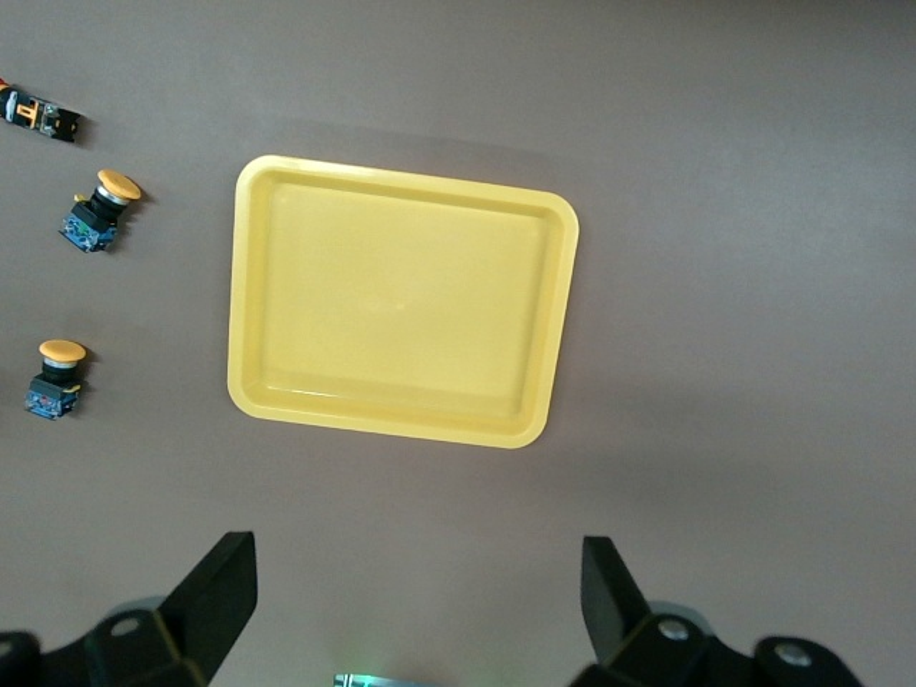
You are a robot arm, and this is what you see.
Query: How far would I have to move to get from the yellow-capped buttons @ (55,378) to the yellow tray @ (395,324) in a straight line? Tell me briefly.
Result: 35.3 centimeters
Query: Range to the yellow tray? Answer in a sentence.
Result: Its depth is about 58.6 centimeters.
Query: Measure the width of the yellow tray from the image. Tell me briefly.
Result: Best guess: 33.8 centimeters.
